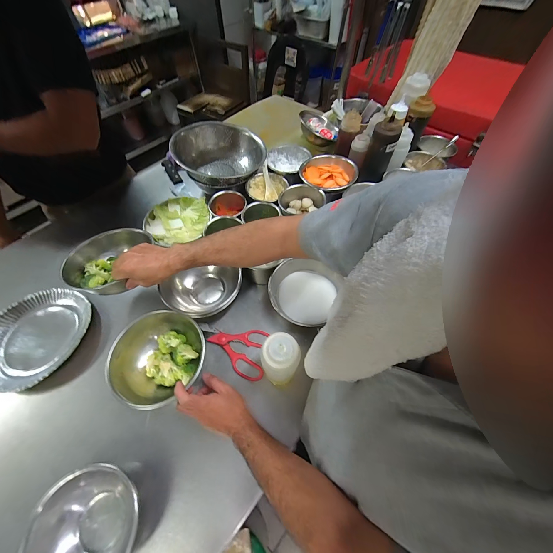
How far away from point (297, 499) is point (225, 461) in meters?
0.183

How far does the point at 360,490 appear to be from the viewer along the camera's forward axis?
0.805 feet

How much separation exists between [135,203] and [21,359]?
51.1 cm

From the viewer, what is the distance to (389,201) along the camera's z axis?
24.7 centimetres

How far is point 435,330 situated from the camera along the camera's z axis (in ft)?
0.559

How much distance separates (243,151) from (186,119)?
59.71 inches

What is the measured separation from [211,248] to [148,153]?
2.255 m

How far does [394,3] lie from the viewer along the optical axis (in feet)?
2.087

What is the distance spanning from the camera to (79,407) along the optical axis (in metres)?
0.458

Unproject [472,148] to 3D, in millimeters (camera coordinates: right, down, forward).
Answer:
(661, -432, 789)

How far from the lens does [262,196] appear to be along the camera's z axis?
2.322 feet

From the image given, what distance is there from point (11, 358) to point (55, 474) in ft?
0.831

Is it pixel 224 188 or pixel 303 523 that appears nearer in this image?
pixel 303 523

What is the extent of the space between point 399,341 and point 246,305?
41.2cm

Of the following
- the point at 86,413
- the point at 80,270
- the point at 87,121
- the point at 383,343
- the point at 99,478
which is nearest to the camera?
the point at 383,343

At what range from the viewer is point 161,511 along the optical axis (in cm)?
38.4

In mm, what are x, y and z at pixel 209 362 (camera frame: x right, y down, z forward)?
(-144, 186, 503)

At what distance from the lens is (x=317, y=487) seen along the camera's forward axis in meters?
0.295

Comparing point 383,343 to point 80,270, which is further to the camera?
point 80,270

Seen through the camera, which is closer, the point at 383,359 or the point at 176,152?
the point at 383,359

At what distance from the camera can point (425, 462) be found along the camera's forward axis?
0.557ft

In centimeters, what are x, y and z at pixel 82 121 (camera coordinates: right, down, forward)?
(-46.3, -36.9, 55.7)

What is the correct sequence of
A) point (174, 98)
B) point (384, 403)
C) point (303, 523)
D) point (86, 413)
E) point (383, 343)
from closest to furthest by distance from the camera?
1. point (383, 343)
2. point (384, 403)
3. point (303, 523)
4. point (86, 413)
5. point (174, 98)
